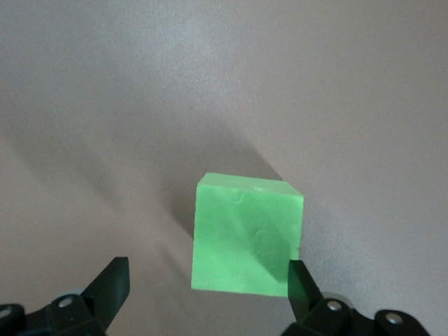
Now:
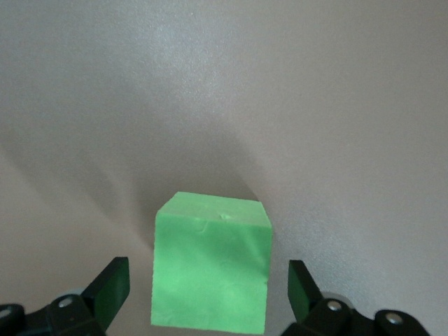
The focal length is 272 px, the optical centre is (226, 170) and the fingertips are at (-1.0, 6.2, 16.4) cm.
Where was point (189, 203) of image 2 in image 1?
[222, 179]
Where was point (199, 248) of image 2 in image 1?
[236, 216]
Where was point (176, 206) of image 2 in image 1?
[211, 180]
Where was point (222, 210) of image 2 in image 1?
[254, 185]
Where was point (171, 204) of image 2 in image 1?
[206, 179]
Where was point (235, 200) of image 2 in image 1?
[261, 179]
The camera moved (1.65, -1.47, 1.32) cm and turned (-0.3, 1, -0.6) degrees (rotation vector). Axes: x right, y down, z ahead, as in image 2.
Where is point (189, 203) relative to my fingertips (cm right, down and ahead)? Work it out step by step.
Match in image 1: (222, 179)
Lens distortion: small
Without the rotation = (222, 179) rotated by (0.3, -1, 0.6) degrees = (217, 178)
Parallax in x = 217 - 189 = 28 px
Pixels from centre = 217 - 226 = -9 px
Depth = (focal length · move right - pixels from centre · move ahead) / parallax = (272 · 1.65 - (-9) · 1.32) / 28 = (448.8 - (-11.88)) / 28 = 460.68 / 28 = 16.5 cm
Right of the camera = (x - centre x) · depth / focal length = (189 - 226) · 16.5 / 272 = -2.2 cm
Down from the camera = (y - centre y) · depth / focal length = (203 - 170) · 16.5 / 272 = 2.0 cm
From the fingertips = (right, down, depth) - fingertips = (-2.2, 2.0, 16.5) - (-1.0, 6.2, 16.4) = (-1.2, -4.2, 0.1) cm
If I closed now, would that point be between the fingertips? no
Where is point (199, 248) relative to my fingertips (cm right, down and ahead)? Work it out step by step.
Match in image 1: (236, 216)
Lens distortion: small
Without the rotation = (236, 216) rotated by (0.3, -1, 0.6) degrees = (231, 215)
Parallax in y = 215 - 248 = -33 px
Pixels from centre = 215 - 170 = 45 px
Depth = (focal length · move down - pixels from centre · move ahead) / parallax = (272 · (-1.47) - 45 · 1.32) / (-33) = (-399.84 - 59.4) / (-33) = -459.24 / (-33) = 13.9 cm
Right of the camera = (x - centre x) · depth / focal length = (199 - 226) · 13.9 / 272 = -1.4 cm
Down from the camera = (y - centre y) · depth / focal length = (248 - 170) · 13.9 / 272 = 4.0 cm
From the fingertips = (right, down, depth) - fingertips = (-1.4, 4.0, 13.9) - (-1.0, 6.2, 16.4) = (-0.4, -2.2, -2.5) cm
If I closed now, would that point be between the fingertips? no
